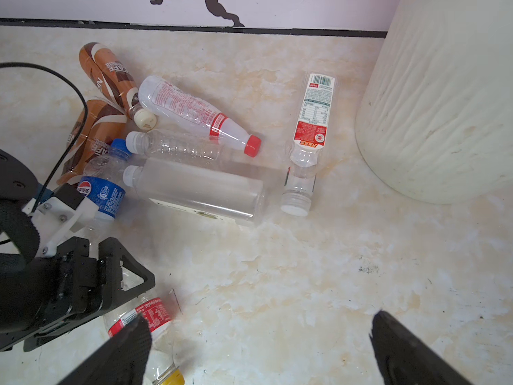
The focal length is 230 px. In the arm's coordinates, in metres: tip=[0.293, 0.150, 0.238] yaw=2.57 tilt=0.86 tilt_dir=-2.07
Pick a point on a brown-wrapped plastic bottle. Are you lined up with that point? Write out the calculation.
Brown-wrapped plastic bottle: at (109, 72)
Spot straight below the gripper: (271, 304)
Gap right in the image ≈ -0.257 m
Gap up in the image ≈ 0.328 m
Image right, in the arm's axes = (cos(yaw), sin(yaw)) = (cos(2.57), sin(2.57)) = (-0.841, 0.541)
Image up, in the arm's axes = (-sin(yaw), cos(yaw)) = (-0.541, -0.841)
Move = gap right * image right + gap up * image up = -0.257 * (-0.841, 0.541) + 0.328 * (-0.541, -0.841) = (0.039, -0.415) m
Goal = tip + move = (0.293, 0.150) + (0.039, -0.415) = (0.332, -0.265) m
Length of the move = sqrt(0.039^2 + (-0.415)^2) = 0.417 m
Lined up (within 0.02 m)? 0.417 >= 0.02, so no
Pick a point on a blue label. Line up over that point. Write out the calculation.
Blue label: at (100, 194)
Spot straight below the gripper: (271, 304)
Gap right in the image ≈ -0.227 m
Gap up in the image ≈ 0.130 m
Image right, in the arm's axes = (cos(yaw), sin(yaw)) = (cos(2.57), sin(2.57)) = (-0.841, 0.541)
Image up, in the arm's axes = (-sin(yaw), cos(yaw)) = (-0.541, -0.841)
Move = gap right * image right + gap up * image up = -0.227 * (-0.841, 0.541) + 0.130 * (-0.541, -0.841) = (0.121, -0.232) m
Goal = tip + move = (0.293, 0.150) + (0.121, -0.232) = (0.414, -0.082) m
Length of the move = sqrt(0.121^2 + (-0.232)^2) = 0.262 m
Lined up before the move (within 0.02 m)? 0.262 >= 0.02, so no
